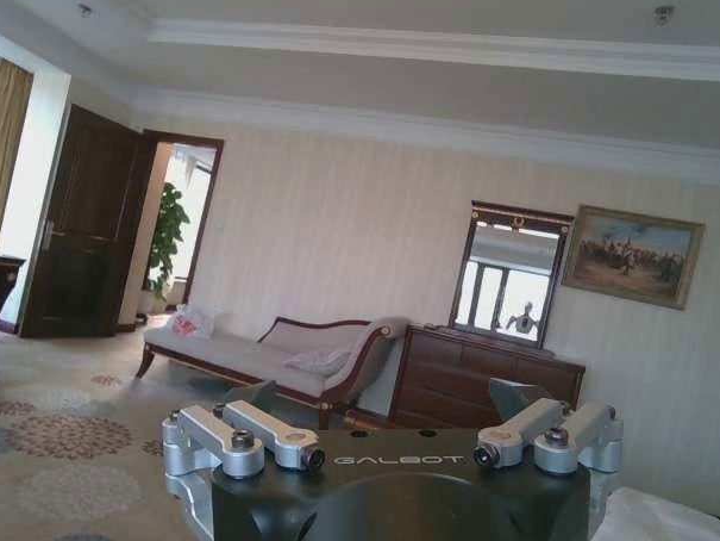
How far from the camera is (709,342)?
3.047m

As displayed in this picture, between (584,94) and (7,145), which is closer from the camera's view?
(584,94)

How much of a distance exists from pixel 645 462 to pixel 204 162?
14.083 feet

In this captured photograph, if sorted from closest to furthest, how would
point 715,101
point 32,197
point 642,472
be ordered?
point 715,101 < point 642,472 < point 32,197

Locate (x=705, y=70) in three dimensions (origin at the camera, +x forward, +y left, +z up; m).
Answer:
(2.353, -1.719, 0.994)

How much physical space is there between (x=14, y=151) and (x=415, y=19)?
3.370 m

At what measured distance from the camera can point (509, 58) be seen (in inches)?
101.72

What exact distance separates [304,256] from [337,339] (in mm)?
739

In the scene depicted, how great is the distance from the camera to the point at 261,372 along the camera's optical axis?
10.261ft

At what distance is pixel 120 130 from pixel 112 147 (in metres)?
0.171

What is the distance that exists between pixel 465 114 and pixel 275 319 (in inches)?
84.77

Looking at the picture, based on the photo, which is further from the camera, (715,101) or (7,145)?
(7,145)

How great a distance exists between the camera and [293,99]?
3.787m

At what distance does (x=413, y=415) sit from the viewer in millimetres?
3100

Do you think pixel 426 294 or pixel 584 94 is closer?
pixel 584 94

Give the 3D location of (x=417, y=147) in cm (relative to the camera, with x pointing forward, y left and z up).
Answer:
(369.3, -44.5, 96.3)

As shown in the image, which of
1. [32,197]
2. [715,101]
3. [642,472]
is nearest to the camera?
[715,101]

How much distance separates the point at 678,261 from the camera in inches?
123.61

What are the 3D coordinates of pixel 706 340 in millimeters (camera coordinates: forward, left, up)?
(3053, -2270, -457)

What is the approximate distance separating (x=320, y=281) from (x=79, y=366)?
1.849 metres

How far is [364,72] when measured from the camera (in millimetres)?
3036

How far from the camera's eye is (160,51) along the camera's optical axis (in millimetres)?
3390

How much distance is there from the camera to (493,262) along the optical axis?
3.443 meters
